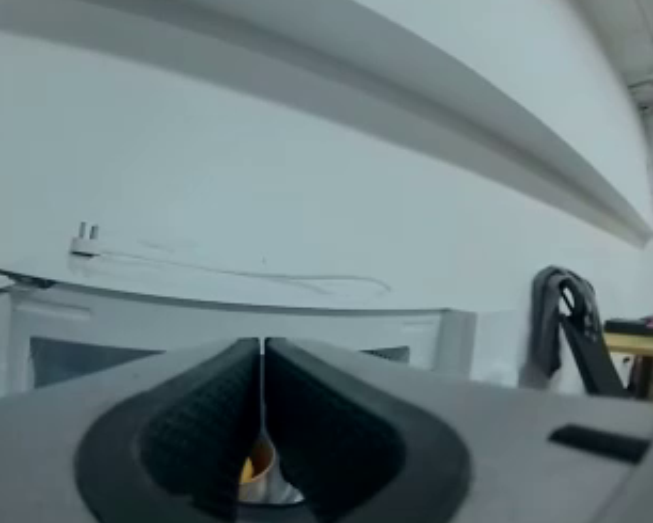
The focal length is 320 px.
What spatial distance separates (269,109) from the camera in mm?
518

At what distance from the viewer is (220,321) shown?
18.8 centimetres

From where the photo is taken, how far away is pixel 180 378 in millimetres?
81

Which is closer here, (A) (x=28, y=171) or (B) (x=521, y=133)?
(A) (x=28, y=171)

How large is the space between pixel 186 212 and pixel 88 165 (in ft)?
0.536

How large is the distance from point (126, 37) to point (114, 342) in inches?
19.53

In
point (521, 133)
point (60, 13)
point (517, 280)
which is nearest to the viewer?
point (60, 13)

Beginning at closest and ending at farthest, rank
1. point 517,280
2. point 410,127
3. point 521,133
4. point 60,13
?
point 60,13, point 410,127, point 521,133, point 517,280

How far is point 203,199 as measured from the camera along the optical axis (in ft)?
1.517

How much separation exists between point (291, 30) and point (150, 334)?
58.5cm

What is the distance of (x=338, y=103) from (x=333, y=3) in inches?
7.96

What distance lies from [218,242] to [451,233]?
57.3 centimetres

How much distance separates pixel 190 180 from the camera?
449 mm

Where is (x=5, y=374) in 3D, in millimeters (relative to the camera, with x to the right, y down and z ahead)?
(-149, 68, 113)

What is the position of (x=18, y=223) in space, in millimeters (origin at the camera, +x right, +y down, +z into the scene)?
(-411, -27, 314)

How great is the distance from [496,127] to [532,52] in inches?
12.82

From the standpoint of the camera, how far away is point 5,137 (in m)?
0.286

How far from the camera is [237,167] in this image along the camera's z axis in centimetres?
49.1

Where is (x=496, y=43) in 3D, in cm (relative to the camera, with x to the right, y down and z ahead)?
(48.0, -53.4, 70.2)

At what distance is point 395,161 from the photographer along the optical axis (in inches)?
27.21

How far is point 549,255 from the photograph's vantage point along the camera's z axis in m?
1.167

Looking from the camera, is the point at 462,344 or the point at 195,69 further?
the point at 195,69
